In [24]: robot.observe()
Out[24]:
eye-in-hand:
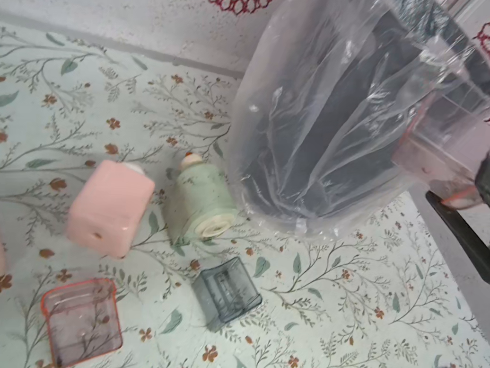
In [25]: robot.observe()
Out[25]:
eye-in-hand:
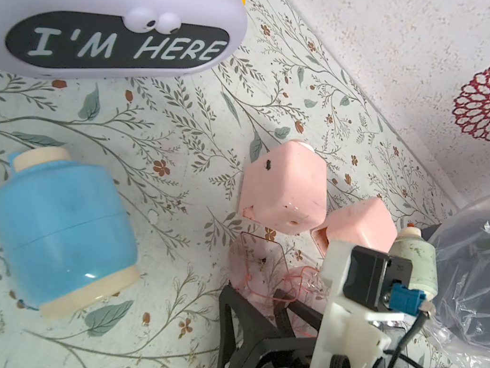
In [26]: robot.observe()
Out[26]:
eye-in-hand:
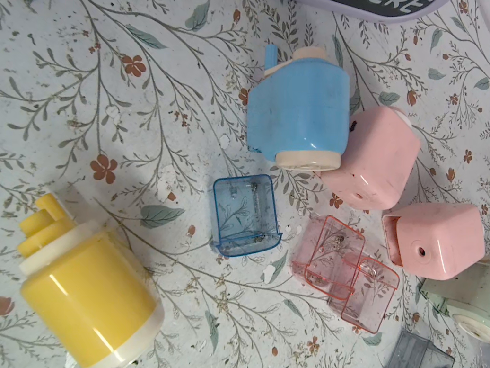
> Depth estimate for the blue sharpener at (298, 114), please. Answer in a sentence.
The camera sees the blue sharpener at (298, 114) at a depth of 21.2 centimeters.
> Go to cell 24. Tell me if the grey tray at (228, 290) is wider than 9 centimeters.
no
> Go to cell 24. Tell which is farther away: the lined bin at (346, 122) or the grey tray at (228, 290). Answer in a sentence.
Depth comparison of the lined bin at (346, 122) and the grey tray at (228, 290): the farther is the grey tray.
